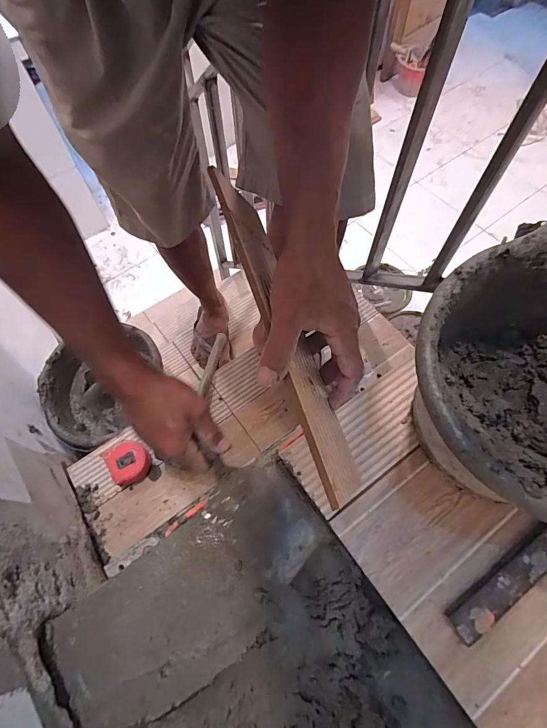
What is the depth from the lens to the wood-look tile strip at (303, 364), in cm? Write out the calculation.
Opposite edges: (223, 175), (344, 505)
Physical size across the view ≈ 32.9 cm
Size in the image = √((344 − 223)² + (505 − 175)²) = 351 px
Focal length ≈ 380 px
Depth = focal length × physical size / size in the image = 380 × 32.9 / 351 = 35.6 cm
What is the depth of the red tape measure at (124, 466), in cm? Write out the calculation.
Opposite edges: (120, 441), (139, 482)
Physical size across the view ≈ 8.4 cm
Size in the image = √((139 − 120)² + (482 − 441)²) = 45 px
Depth = focal length × physical size / size in the image = 380 × 8.4 / 45 = 70.9 cm
